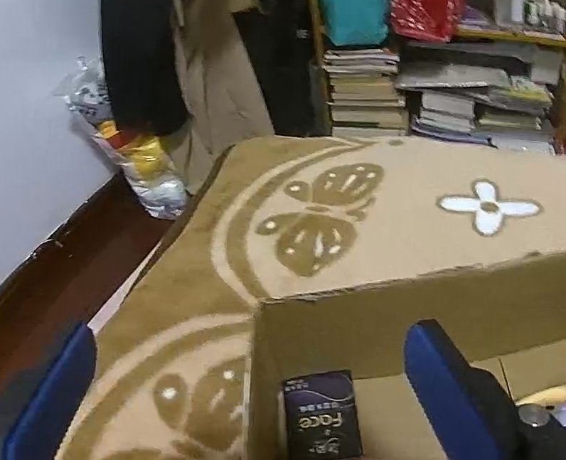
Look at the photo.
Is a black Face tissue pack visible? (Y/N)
Y

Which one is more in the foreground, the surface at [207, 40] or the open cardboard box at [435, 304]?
The nearer to the camera, of the surface at [207, 40] and the open cardboard box at [435, 304], is the open cardboard box at [435, 304].

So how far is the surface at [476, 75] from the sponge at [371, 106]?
There isn't a sponge in this view.

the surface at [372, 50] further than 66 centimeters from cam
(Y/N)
Y

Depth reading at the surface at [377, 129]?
The surface at [377, 129] sits 117.9 centimeters from the camera.

